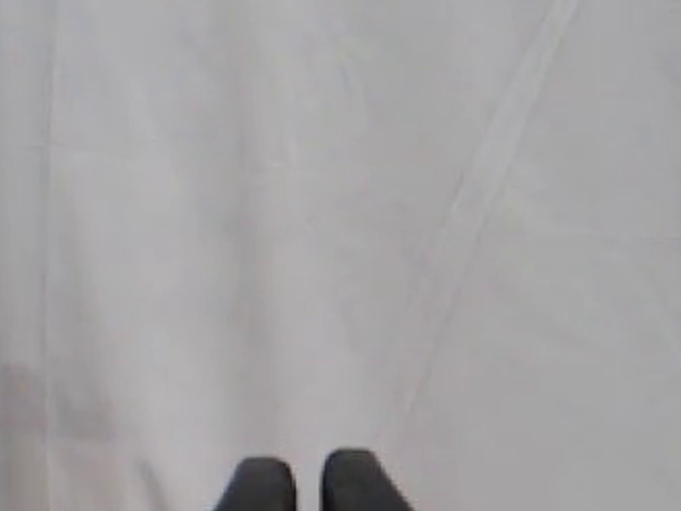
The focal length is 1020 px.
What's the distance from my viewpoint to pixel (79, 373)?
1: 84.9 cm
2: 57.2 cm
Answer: 1
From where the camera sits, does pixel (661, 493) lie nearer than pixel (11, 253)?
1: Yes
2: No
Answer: 1
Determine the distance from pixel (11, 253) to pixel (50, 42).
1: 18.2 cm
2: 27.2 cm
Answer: 1
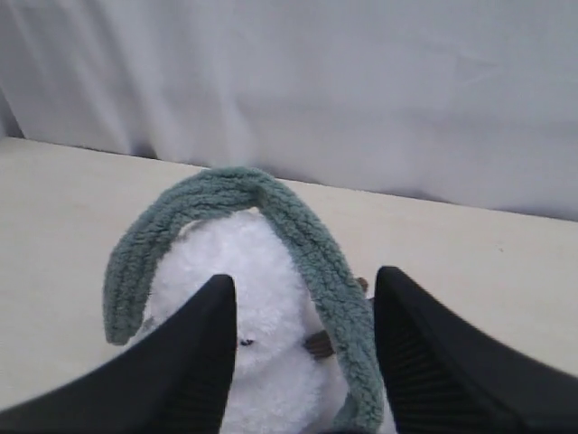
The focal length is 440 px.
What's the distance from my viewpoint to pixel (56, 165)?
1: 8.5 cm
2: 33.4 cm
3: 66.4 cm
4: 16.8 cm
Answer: 3
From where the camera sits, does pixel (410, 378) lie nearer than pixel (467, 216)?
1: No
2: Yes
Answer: 2
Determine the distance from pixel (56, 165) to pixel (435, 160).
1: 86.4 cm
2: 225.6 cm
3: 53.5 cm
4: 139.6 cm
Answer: 3
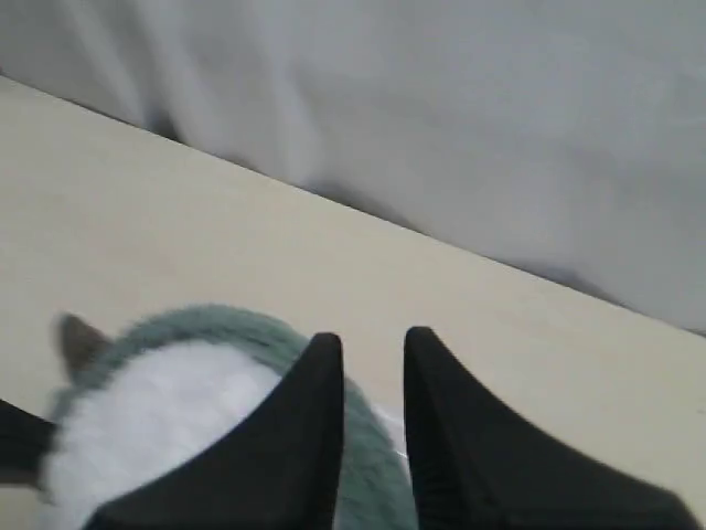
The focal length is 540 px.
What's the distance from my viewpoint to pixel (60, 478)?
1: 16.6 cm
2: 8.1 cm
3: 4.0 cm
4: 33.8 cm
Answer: 1
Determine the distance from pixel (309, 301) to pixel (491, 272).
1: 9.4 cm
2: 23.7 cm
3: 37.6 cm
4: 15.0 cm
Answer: 4
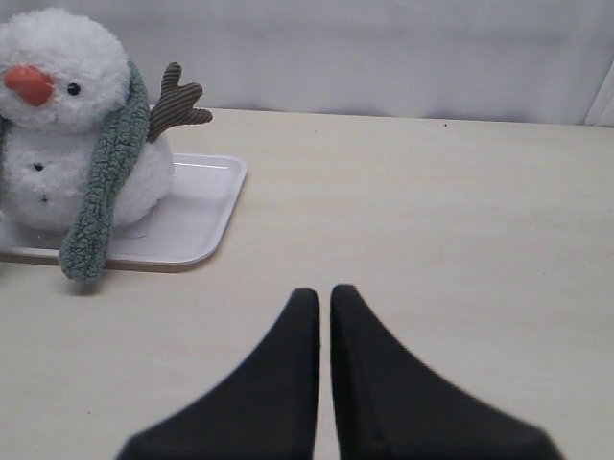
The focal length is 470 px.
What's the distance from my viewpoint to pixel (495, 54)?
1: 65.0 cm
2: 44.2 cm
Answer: 1
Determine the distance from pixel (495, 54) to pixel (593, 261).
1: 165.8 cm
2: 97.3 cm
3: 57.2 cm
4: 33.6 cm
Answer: 4
